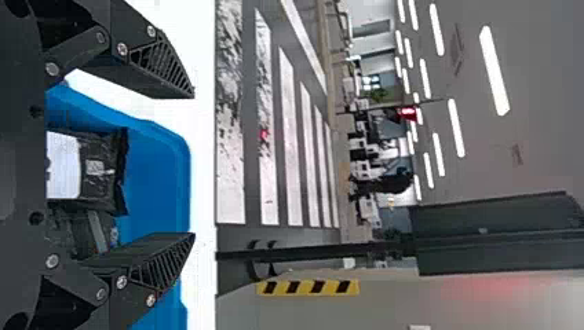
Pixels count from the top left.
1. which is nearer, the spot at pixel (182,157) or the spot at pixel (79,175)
spot at pixel (79,175)
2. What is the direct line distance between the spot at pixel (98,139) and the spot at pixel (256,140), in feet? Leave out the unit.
8.0
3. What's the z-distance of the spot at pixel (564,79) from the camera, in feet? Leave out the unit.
8.7
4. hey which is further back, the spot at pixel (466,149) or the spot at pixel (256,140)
spot at pixel (466,149)
